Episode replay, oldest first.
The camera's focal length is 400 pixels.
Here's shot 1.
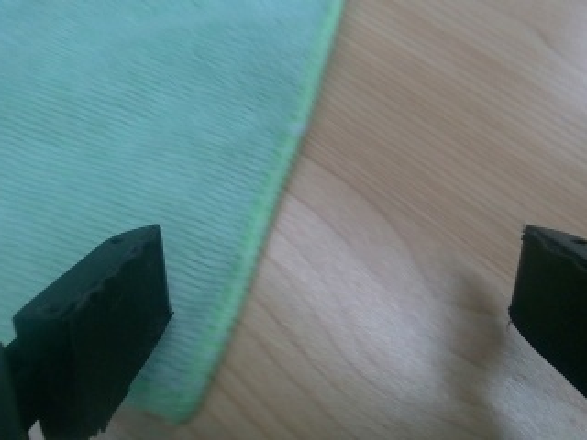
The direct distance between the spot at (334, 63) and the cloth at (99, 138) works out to 83 millimetres.
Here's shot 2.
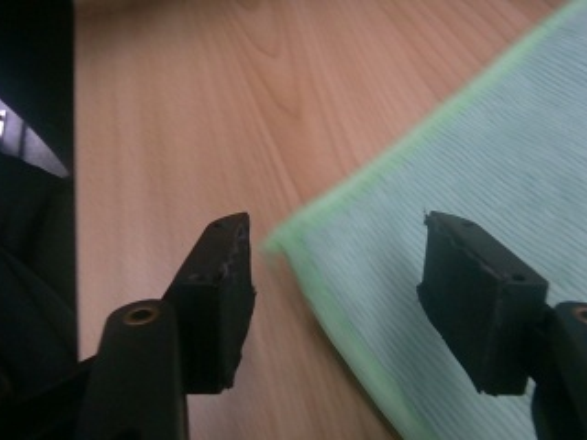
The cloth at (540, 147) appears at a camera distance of 137 millimetres.
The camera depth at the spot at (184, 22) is 211 millimetres.
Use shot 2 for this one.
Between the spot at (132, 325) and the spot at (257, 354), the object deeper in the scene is the spot at (257, 354).
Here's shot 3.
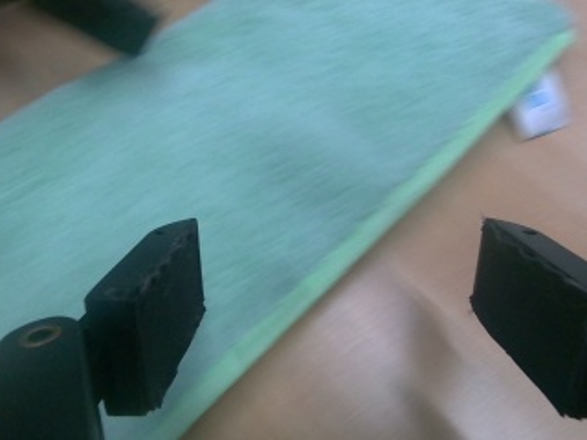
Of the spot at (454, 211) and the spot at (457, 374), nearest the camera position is the spot at (457, 374).
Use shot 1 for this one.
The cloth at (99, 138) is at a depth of 130 millimetres.
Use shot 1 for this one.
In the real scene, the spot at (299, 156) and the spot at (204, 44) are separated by 59 millimetres, point to point.
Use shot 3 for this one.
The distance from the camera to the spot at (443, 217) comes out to 166 millimetres.
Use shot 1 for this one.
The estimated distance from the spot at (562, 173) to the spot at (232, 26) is 125 millimetres.
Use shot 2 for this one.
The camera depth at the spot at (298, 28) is 192 millimetres.
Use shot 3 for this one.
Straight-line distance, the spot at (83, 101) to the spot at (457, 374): 207 millimetres.
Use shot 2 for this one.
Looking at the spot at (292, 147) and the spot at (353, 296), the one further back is the spot at (292, 147).
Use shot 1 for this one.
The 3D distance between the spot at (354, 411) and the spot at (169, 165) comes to 88 millimetres.
